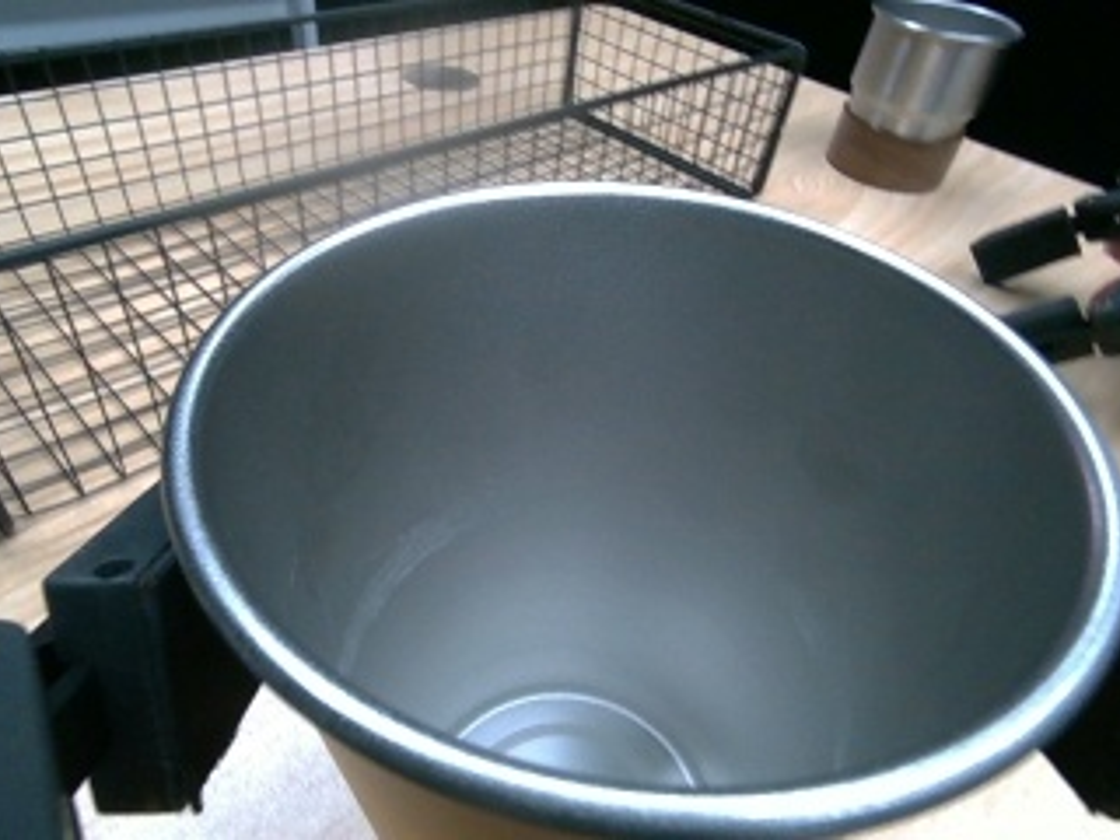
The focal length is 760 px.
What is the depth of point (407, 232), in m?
0.085
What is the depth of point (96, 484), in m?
0.222
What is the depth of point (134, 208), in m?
0.338
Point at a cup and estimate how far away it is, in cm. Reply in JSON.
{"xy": [939, 43], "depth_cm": 38.4}
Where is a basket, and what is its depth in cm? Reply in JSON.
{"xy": [47, 218], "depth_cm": 32.5}
